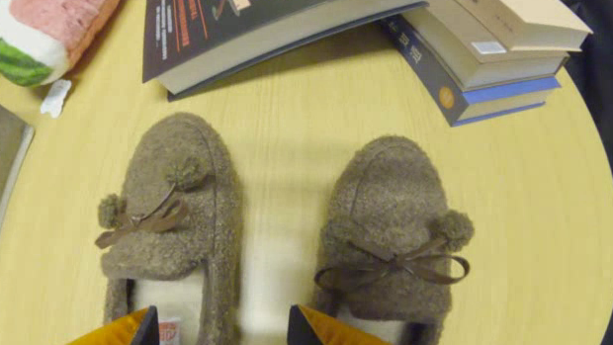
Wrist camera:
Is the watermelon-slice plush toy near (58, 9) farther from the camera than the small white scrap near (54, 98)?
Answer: no
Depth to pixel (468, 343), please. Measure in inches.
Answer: Around 6.8 inches.
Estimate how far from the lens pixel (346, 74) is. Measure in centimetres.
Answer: Its depth is about 29.2 centimetres.
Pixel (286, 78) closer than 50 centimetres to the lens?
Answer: yes
